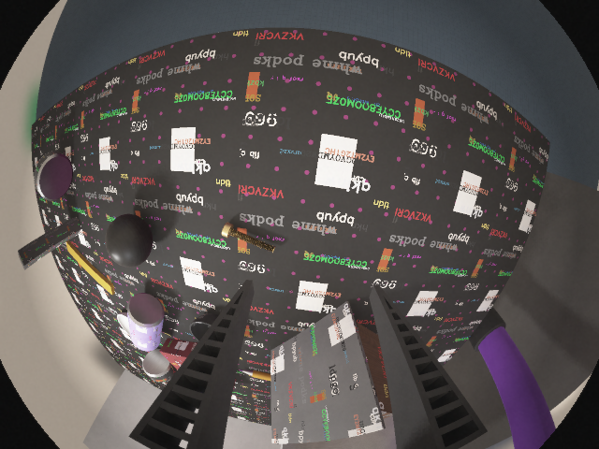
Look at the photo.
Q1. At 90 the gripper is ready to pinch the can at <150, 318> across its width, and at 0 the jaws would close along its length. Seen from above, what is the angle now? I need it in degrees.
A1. 60 deg

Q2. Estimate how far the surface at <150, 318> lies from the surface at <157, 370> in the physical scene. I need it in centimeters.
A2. 19.9 cm

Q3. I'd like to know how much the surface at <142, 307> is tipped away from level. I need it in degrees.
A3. 90 deg

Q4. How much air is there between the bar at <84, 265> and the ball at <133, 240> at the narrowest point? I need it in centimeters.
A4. 18.5 cm

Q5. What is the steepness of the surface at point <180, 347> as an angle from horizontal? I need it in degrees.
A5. 90 deg

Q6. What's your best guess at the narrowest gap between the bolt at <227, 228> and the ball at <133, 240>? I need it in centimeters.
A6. 9.9 cm

